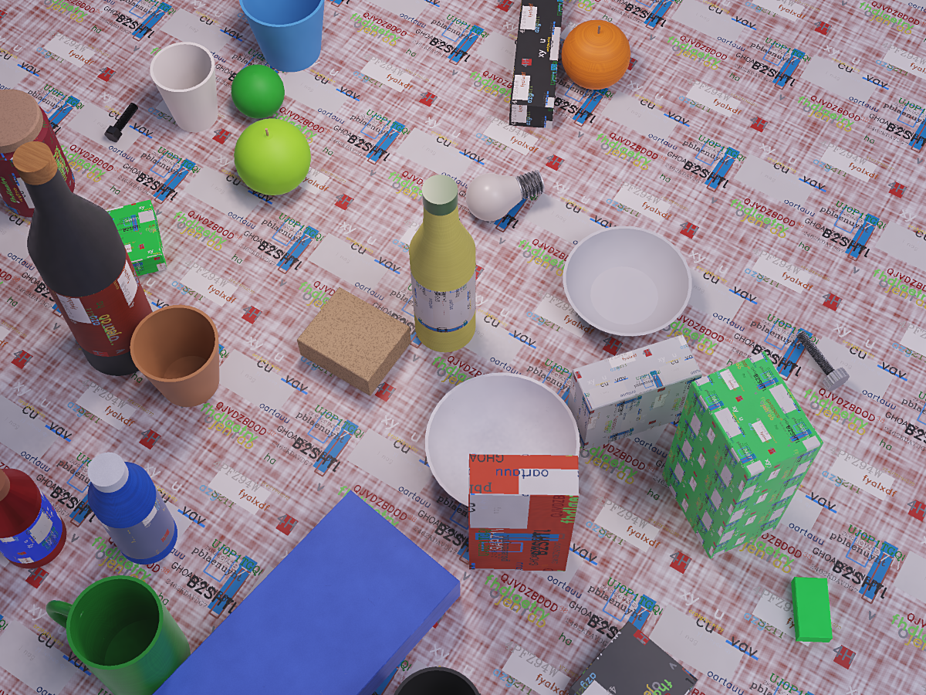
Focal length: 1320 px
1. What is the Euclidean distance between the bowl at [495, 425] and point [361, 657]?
around 0.26 m
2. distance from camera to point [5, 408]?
around 1.26 m
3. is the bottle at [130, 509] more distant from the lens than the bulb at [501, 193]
no
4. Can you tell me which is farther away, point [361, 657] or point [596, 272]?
point [596, 272]
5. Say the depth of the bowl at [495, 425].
around 1.24 m
